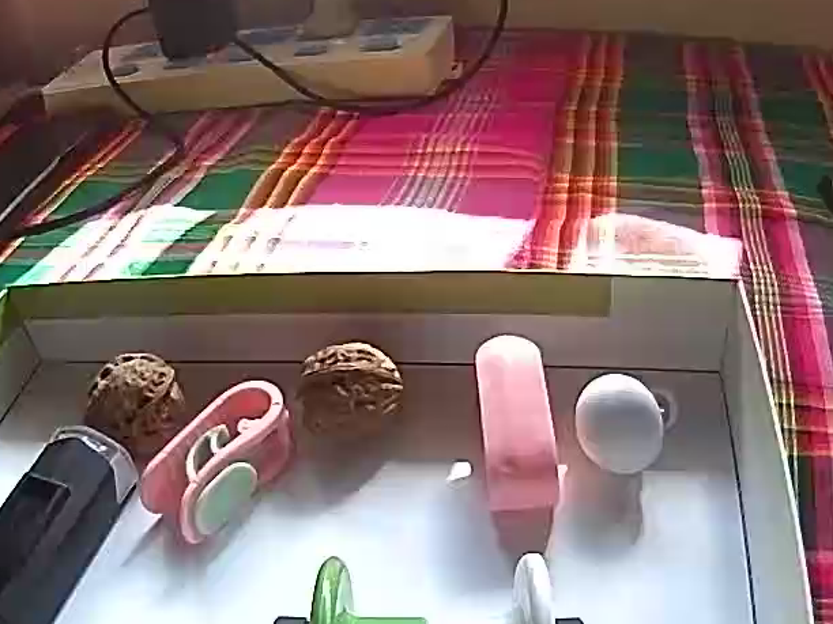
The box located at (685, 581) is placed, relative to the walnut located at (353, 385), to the right in this shot.
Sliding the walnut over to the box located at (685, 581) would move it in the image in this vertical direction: down.
